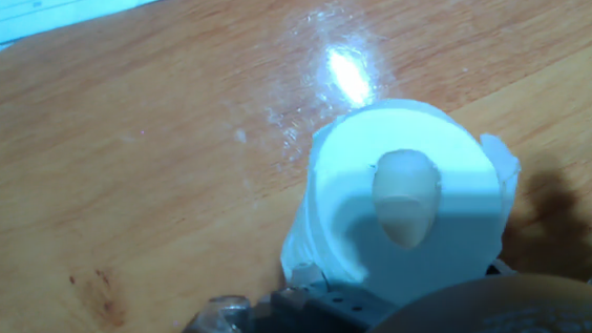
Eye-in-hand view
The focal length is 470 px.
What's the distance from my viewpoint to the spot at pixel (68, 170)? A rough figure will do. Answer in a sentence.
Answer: From the viewpoint of this photo, the spot at pixel (68, 170) is 32 centimetres away.
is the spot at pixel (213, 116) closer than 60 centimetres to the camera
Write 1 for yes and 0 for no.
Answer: 1
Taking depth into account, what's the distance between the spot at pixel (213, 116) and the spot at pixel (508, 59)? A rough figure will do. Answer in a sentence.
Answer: distance from the spot at pixel (213, 116) to the spot at pixel (508, 59) is roughly 19 centimetres
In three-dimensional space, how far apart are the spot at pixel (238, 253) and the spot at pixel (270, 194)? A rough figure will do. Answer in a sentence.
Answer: The actual distance between the spot at pixel (238, 253) and the spot at pixel (270, 194) is close to 4 centimetres.
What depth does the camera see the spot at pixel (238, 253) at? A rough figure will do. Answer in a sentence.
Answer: In this image, the depth of the spot at pixel (238, 253) is roughly 31 centimetres.
